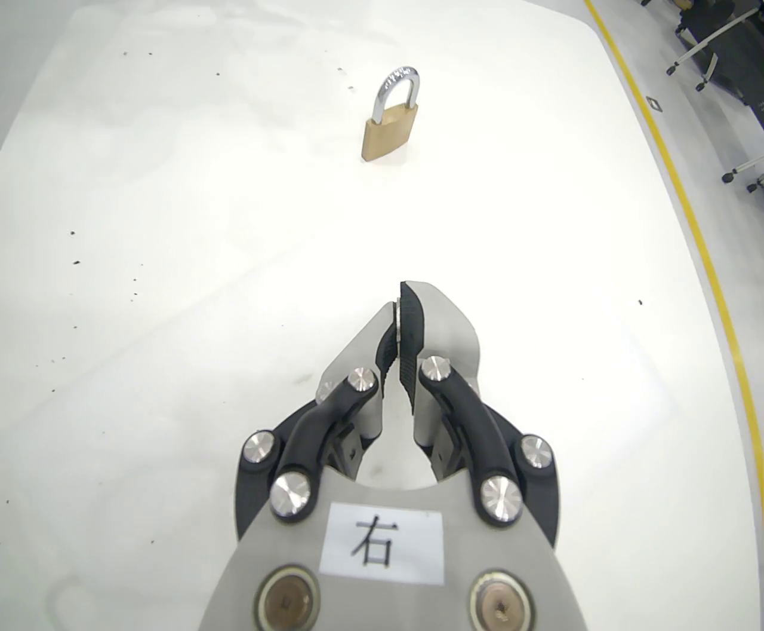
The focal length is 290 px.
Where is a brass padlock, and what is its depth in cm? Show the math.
Position in the image: (388, 128)
Endpoints: (379, 156), (407, 66)
Size in pixels = √((407 - 379)² + (156 - 66)²) = 94 px
Real size ≈ 6.3 cm
Depth = focal length · real size / size in pixels = 290 · 6.3 / 94 = 19.4 cm
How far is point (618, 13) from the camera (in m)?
2.184
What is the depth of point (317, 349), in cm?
17.1
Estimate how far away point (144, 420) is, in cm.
14.4
